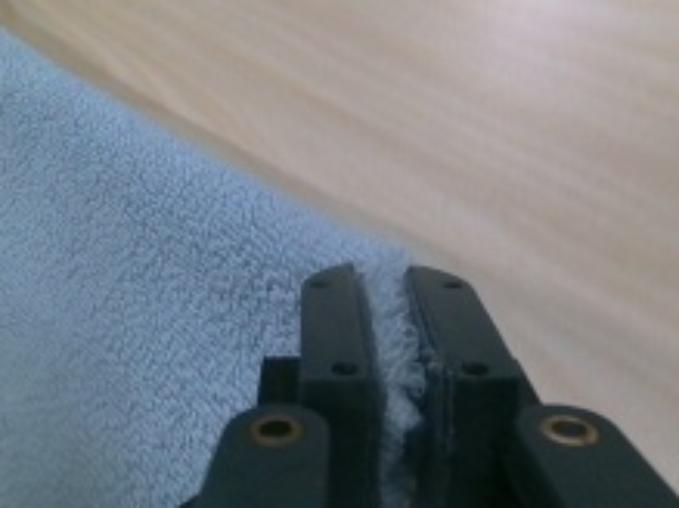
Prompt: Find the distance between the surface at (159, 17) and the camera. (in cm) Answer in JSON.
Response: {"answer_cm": 27}

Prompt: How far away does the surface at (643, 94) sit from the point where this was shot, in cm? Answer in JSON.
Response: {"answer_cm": 19}

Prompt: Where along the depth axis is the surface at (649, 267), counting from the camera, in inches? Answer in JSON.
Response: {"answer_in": 6}

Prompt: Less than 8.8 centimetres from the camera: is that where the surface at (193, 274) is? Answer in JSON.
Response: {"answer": false}

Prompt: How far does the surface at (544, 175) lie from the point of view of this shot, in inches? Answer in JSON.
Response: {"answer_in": 7}

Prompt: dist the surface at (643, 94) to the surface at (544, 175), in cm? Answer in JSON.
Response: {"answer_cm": 4}

